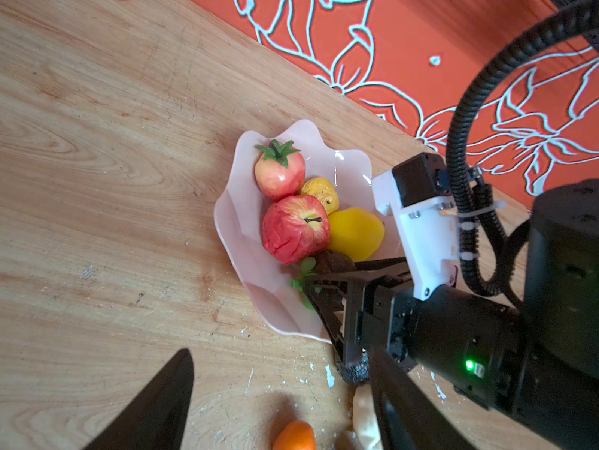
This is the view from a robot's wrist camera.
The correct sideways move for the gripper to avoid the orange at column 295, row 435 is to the left.
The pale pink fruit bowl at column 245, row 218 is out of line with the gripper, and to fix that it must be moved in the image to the right.
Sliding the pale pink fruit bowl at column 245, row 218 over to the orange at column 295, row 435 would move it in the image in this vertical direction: down.
